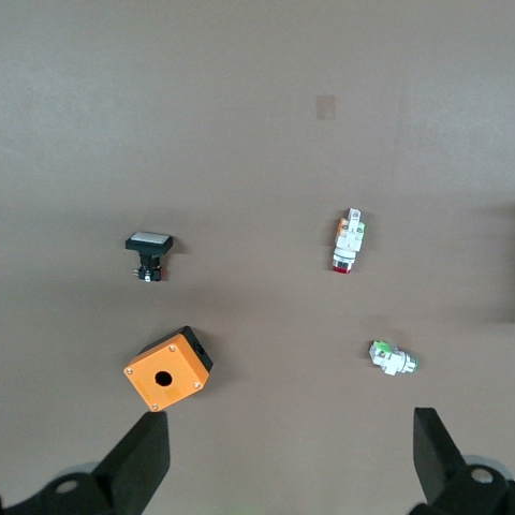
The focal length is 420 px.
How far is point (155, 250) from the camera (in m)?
0.518
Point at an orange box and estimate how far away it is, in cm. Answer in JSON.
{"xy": [170, 370], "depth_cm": 52.1}
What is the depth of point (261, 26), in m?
0.493
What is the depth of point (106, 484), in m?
0.112
